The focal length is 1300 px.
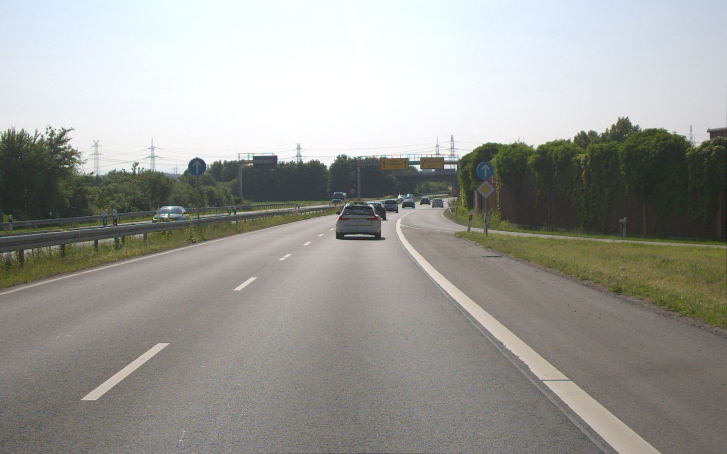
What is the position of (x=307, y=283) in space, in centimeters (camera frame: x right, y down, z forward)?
(-96, 109, 2313)

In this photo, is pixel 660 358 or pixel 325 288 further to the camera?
pixel 325 288

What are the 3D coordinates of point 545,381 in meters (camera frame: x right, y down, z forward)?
(1.56, 1.34, 10.98)

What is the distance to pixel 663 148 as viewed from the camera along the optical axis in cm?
6245

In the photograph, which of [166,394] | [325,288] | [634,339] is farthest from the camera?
[325,288]

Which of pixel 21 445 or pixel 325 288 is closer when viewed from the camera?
pixel 21 445

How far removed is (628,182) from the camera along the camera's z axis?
219ft

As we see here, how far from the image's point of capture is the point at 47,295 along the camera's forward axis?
785 inches

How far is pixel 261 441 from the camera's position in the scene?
27.0 feet

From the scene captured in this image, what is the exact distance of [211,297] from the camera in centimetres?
1984

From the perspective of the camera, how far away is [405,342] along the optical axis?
13.9 meters

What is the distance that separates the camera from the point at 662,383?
430 inches

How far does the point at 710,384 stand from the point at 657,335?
3883mm

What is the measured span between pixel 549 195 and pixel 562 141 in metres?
3.73

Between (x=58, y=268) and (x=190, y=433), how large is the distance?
1929 centimetres

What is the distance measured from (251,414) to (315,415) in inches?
18.0

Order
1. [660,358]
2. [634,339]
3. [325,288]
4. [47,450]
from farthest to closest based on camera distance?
[325,288], [634,339], [660,358], [47,450]

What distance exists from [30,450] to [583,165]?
6566cm

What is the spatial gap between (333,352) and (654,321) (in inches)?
213

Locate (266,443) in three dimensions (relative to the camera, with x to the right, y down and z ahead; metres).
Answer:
(-0.59, 1.37, 8.11)

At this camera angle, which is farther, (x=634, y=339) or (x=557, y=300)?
(x=557, y=300)

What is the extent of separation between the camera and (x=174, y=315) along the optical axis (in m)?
16.7

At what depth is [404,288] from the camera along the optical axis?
2233 centimetres
